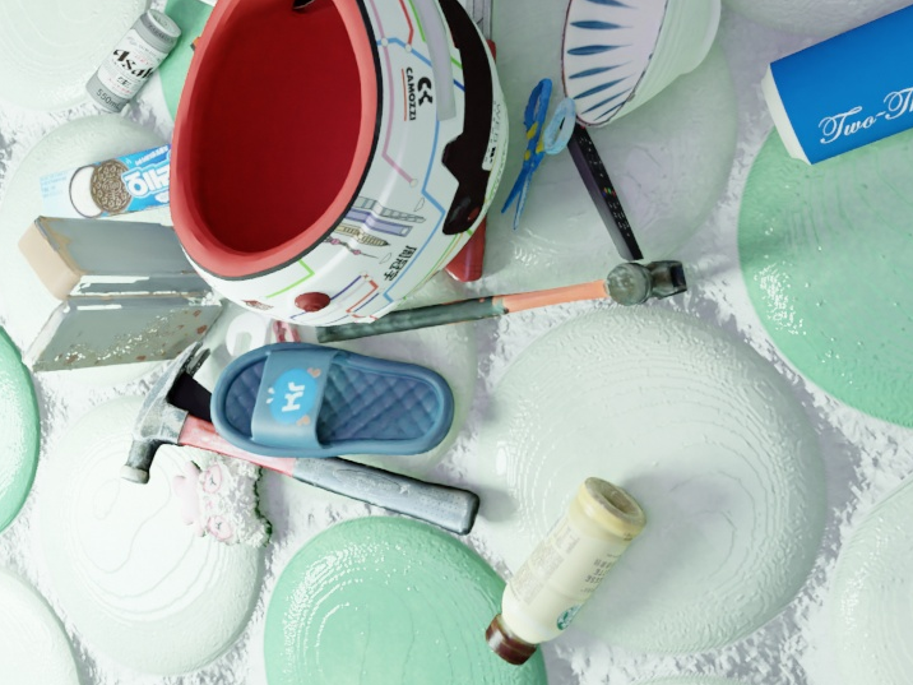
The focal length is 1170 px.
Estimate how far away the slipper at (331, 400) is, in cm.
100.4
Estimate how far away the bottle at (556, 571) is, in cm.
92.9
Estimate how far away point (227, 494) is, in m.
1.077
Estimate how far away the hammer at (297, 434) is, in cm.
103.9
